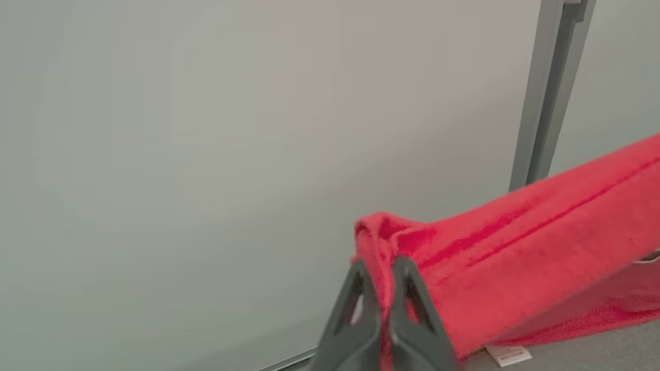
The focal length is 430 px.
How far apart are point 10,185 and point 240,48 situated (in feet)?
0.61

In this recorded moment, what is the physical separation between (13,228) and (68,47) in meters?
0.14

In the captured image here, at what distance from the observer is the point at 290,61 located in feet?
1.06

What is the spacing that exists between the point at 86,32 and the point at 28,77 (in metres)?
0.05

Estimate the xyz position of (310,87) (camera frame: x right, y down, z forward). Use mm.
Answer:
(-13, -73, 338)

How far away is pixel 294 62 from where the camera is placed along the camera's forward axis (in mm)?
324

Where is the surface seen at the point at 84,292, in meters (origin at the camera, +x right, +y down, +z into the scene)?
(-0.207, 0.092, 0.385)

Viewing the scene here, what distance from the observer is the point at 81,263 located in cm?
37.0

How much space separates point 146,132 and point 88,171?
51 mm

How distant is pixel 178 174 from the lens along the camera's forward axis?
0.35 m

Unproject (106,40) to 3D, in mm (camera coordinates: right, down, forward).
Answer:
(-135, -88, 294)

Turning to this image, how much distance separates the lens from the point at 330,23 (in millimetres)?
315

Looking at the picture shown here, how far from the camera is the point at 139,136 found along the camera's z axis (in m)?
0.33

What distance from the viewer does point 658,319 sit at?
10.78 inches

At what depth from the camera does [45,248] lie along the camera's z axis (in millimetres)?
355

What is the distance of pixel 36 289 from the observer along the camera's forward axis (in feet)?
1.22
